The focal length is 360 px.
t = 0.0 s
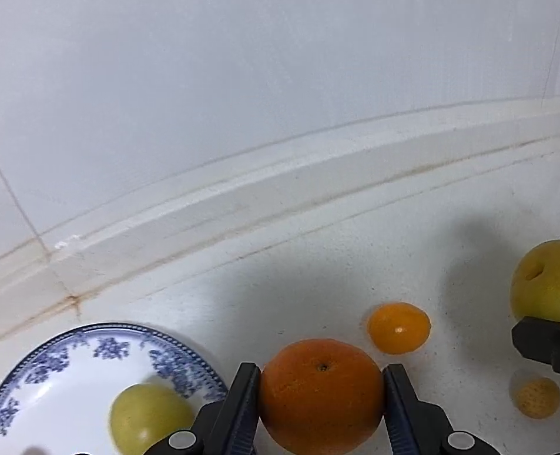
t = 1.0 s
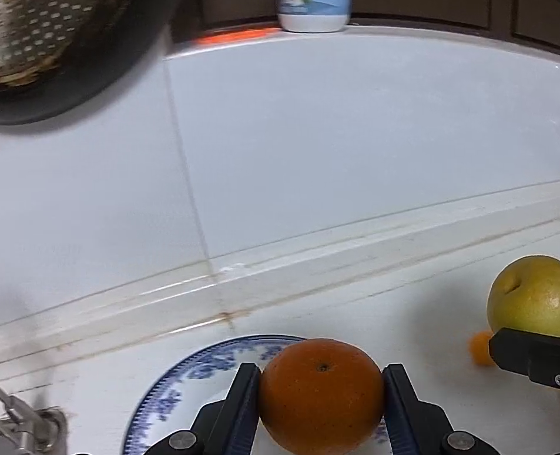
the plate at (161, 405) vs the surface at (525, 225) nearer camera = the plate at (161, 405)
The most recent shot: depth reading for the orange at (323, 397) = 8.9 centimeters
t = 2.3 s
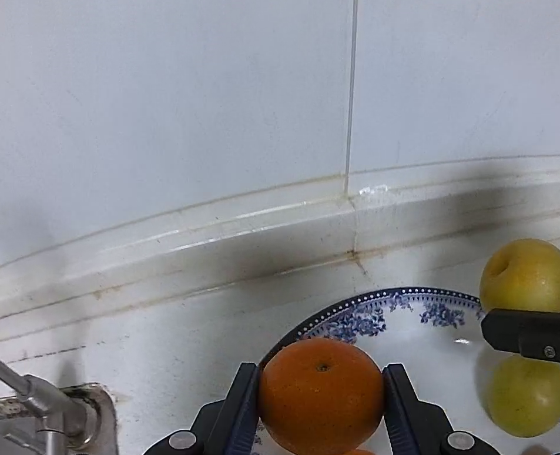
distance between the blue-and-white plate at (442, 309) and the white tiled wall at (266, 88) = 16.3 centimeters
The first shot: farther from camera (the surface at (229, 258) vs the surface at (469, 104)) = the surface at (469, 104)
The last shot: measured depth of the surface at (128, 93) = 15.9 centimeters
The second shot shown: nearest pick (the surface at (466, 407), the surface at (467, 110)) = the surface at (466, 407)
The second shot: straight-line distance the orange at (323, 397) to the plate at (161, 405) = 21.7 centimeters
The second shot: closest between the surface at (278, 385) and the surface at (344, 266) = the surface at (278, 385)
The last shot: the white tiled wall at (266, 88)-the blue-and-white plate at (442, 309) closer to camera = the white tiled wall
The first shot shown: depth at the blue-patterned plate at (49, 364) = 20.3 centimeters
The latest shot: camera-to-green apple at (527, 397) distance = 12.7 centimeters
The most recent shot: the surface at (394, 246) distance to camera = 25.5 centimeters
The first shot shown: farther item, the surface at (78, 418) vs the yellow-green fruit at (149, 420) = the surface at (78, 418)
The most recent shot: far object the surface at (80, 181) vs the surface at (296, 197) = the surface at (296, 197)
